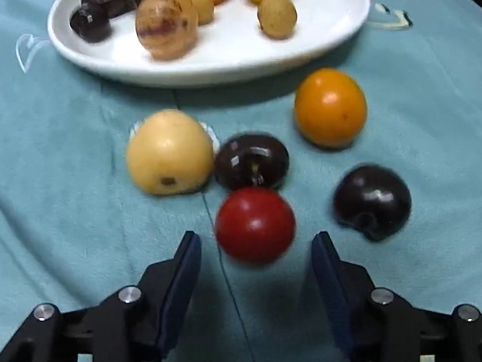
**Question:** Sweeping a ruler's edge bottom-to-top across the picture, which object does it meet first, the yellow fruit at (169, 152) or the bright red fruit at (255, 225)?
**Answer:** the bright red fruit

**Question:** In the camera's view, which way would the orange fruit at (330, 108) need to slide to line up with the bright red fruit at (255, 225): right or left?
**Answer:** left

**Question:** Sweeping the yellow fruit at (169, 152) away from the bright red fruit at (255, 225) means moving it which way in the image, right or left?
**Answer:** left

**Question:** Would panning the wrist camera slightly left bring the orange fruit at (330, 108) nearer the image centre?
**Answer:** no

